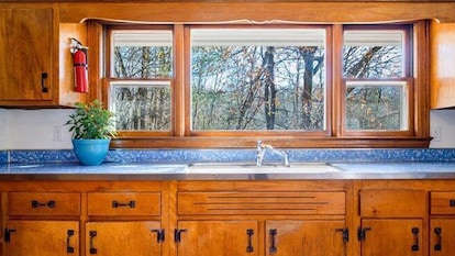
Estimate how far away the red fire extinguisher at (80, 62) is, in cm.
275.0
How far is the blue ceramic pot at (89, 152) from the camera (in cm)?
269.3
